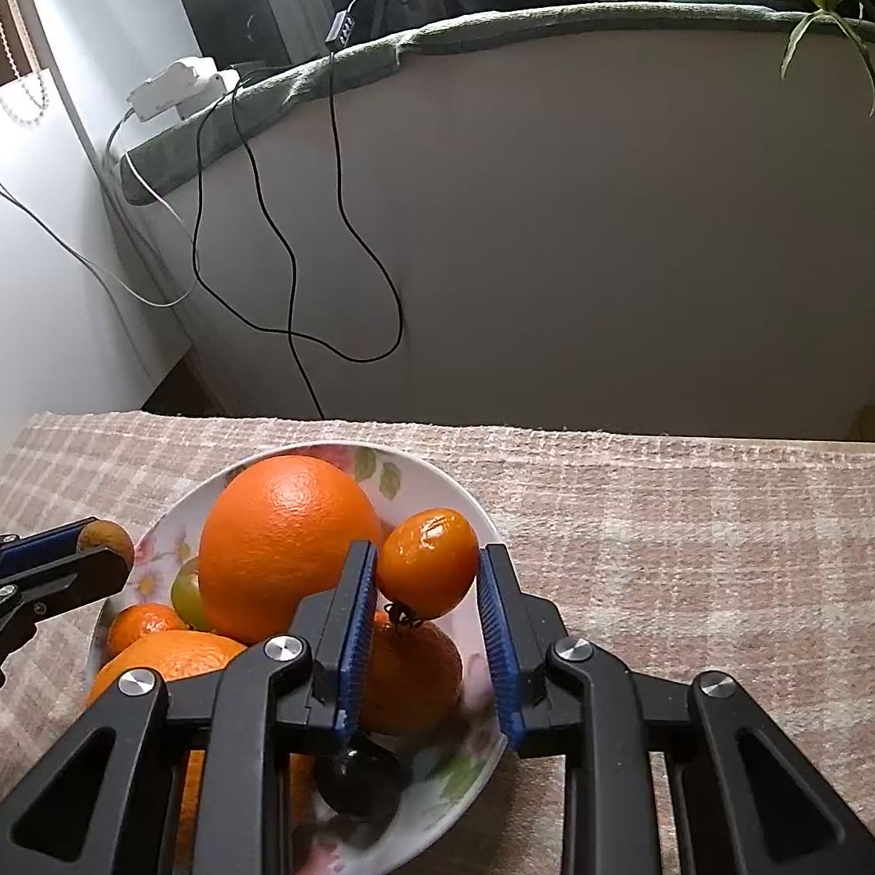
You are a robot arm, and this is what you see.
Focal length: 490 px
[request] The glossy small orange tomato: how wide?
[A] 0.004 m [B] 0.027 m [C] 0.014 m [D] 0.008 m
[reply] [B]
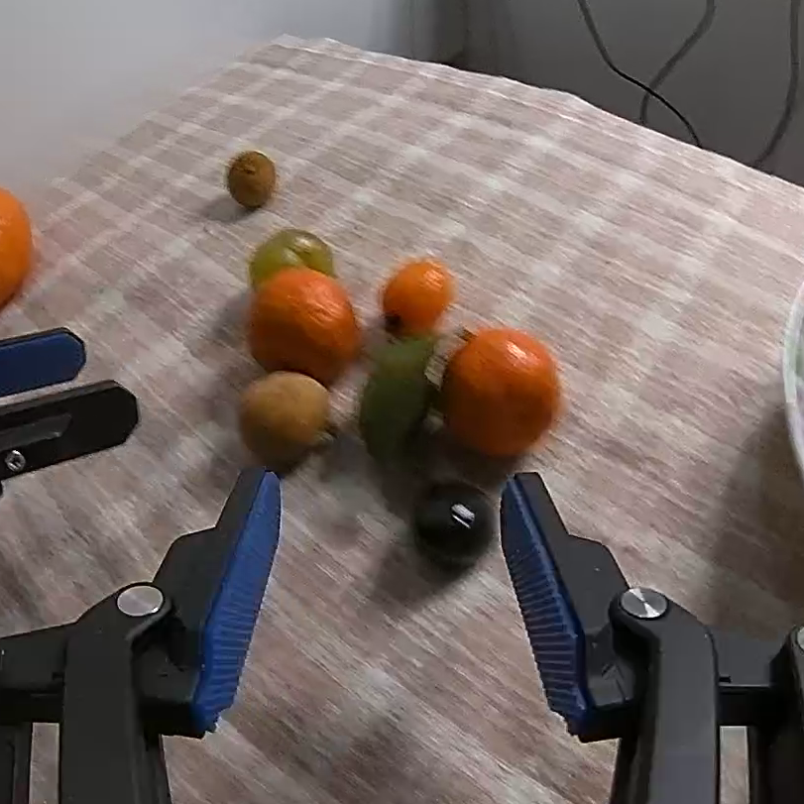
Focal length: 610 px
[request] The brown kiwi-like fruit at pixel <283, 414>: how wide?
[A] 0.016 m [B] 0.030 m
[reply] [B]
